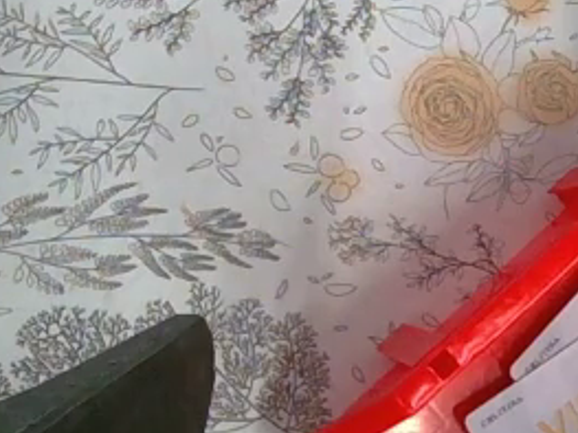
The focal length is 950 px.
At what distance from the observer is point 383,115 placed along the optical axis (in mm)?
358

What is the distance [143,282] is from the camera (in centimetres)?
34.8

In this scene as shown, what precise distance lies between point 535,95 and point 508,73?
0.01 meters

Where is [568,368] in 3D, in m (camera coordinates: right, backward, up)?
(0.106, -0.346, -0.058)

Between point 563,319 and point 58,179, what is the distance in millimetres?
187

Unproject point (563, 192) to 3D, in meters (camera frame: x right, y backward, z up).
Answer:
(0.106, -0.352, 0.009)

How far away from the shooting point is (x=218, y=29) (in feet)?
1.16

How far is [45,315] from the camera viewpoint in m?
0.34

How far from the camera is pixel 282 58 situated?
0.36m

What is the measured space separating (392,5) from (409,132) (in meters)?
0.05

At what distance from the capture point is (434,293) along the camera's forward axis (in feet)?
1.17

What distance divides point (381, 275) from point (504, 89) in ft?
0.29

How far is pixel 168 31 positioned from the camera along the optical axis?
0.35 m

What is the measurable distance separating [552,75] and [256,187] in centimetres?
12.4

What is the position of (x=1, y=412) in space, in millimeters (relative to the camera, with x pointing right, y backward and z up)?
(-30, -111, -21)

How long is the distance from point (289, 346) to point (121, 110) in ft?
0.33

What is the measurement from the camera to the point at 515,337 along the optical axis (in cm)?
34.8

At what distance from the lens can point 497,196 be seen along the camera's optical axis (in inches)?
14.17
